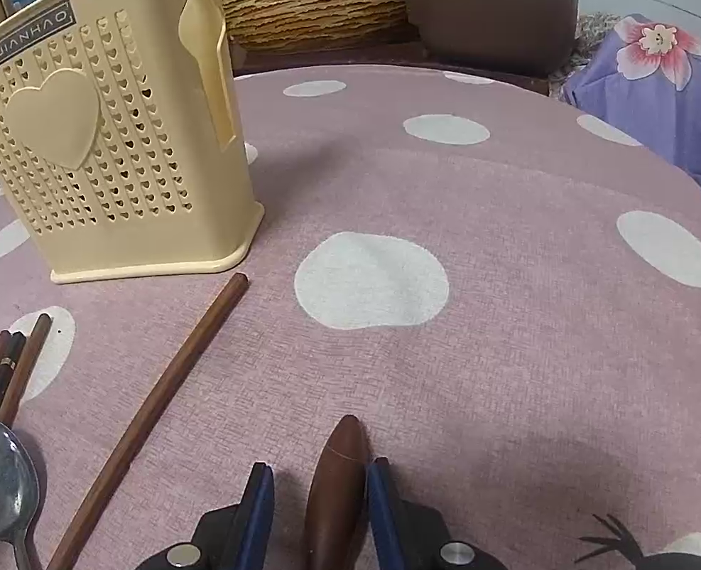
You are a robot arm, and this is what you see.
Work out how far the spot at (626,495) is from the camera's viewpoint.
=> Roughly 4.2 in.
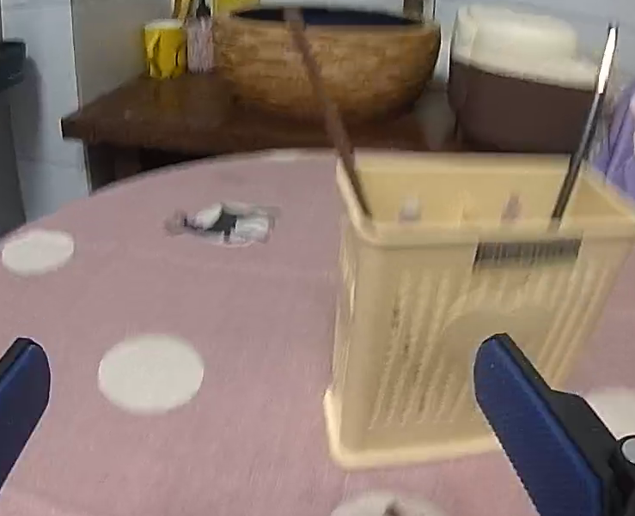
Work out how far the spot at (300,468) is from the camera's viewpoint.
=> Roughly 11.0 in.
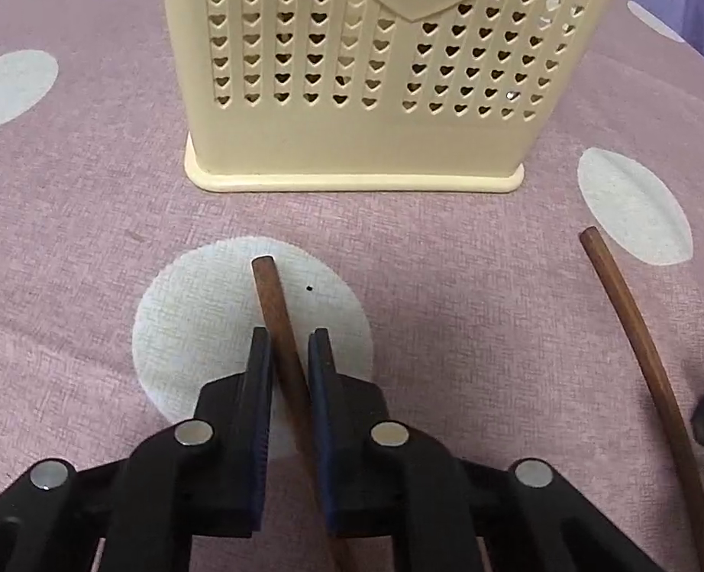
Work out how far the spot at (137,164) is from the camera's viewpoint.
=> Roughly 6.2 in.
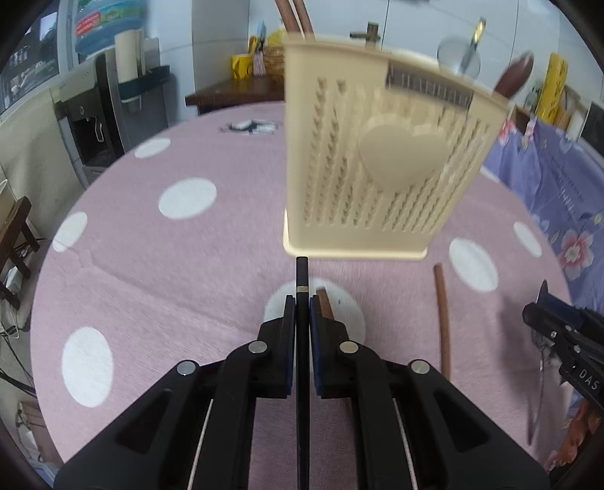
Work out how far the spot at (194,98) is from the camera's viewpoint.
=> Roughly 22.3 in.
